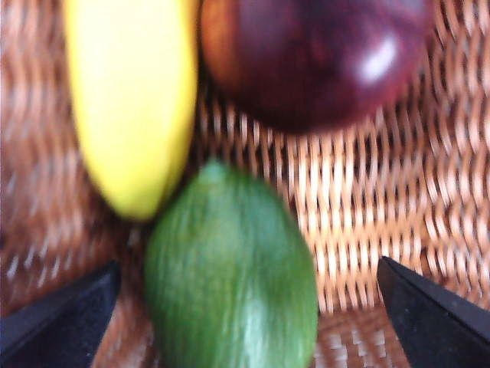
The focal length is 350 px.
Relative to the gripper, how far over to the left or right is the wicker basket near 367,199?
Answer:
It comes to 54 mm to the right.
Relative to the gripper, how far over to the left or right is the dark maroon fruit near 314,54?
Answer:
It comes to 15 mm to the right.
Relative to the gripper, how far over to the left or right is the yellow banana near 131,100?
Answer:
It comes to 36 mm to the left.
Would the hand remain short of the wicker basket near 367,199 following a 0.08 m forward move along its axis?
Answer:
No.
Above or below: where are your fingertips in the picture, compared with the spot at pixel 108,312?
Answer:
The fingertips appear above the spot at pixel 108,312 in the picture.
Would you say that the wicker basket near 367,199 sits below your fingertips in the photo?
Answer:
No.
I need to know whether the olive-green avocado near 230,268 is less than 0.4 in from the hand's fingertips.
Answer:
No.
